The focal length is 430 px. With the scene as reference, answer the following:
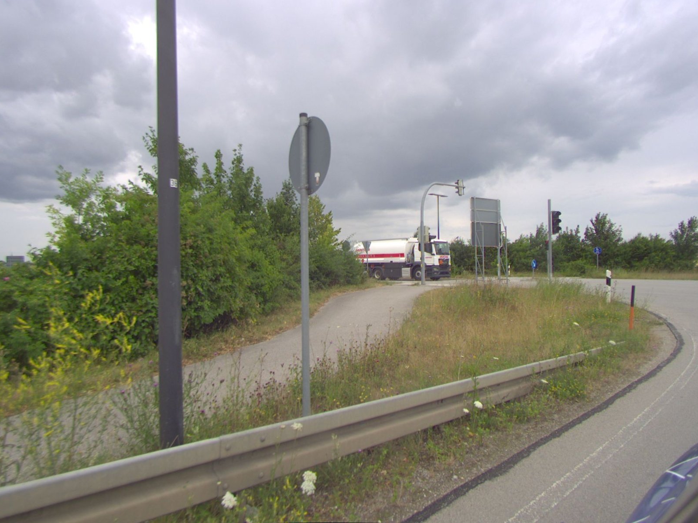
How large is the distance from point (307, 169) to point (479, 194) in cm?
1606

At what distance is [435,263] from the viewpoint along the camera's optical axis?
3141cm

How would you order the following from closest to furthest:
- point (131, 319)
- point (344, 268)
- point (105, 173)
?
point (131, 319)
point (105, 173)
point (344, 268)

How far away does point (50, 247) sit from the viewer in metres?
7.09

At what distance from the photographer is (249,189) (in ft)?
49.8

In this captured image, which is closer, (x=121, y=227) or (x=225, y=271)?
(x=121, y=227)

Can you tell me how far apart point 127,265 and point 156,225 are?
959 millimetres

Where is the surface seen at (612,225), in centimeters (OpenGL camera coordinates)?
(2875, 380, -4841)

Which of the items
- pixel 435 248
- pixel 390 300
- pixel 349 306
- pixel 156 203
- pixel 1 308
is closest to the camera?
pixel 1 308

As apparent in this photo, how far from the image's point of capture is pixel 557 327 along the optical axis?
366 inches

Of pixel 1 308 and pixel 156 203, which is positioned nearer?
pixel 1 308

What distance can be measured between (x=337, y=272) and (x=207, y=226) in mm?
13680

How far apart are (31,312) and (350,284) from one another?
17.3 meters

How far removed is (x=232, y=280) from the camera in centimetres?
896

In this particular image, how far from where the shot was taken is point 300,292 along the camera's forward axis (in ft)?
53.1

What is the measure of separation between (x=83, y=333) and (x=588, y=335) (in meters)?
8.05

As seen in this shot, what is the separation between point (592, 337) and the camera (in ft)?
26.2

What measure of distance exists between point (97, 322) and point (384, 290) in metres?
15.4

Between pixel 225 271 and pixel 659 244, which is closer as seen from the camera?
pixel 225 271

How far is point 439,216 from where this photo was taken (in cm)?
3596

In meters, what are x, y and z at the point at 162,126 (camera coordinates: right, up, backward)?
(-1.19, 0.83, -2.72)

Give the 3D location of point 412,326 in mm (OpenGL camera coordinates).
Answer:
(1301, -1275, -8906)

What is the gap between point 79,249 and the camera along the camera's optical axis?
21.1 feet
